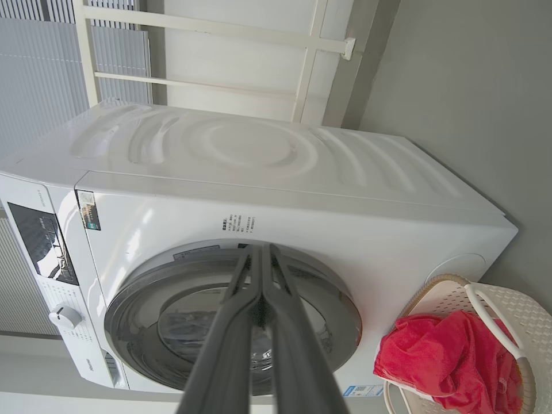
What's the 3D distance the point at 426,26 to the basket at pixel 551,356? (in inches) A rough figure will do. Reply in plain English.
My estimate is 33 inches.

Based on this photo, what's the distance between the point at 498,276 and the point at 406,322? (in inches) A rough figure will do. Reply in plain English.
Looks like 7 inches.

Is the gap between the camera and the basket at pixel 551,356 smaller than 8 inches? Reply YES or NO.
NO

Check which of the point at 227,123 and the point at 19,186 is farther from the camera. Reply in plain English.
The point at 227,123, it's more distant.

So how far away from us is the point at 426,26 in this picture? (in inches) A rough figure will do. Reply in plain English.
Maybe 32 inches.

